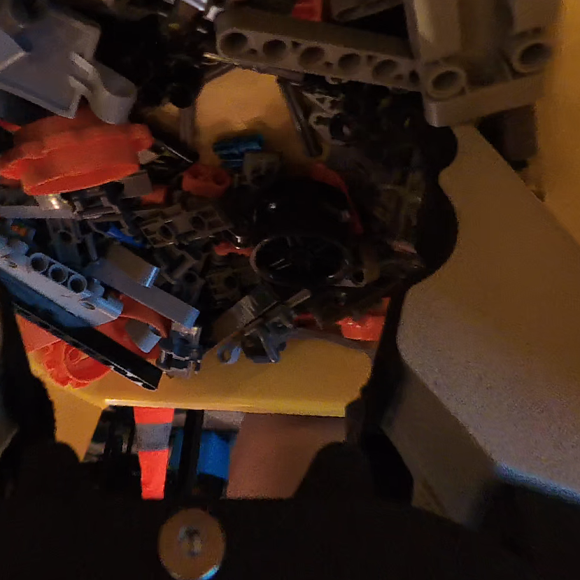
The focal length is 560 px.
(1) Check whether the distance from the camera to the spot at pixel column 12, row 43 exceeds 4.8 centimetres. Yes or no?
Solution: Yes
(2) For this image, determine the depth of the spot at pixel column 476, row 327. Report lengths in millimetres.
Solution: Depth: 82 millimetres.
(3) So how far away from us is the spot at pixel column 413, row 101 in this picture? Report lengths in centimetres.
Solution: The camera is 13.4 centimetres from the spot at pixel column 413, row 101.
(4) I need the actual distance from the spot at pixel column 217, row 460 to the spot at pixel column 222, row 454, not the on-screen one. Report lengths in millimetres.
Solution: Looks like 77 millimetres.
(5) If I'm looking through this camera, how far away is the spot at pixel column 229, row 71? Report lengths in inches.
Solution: Approximately 5.3 inches.
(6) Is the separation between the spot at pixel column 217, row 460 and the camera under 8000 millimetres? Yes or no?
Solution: Yes
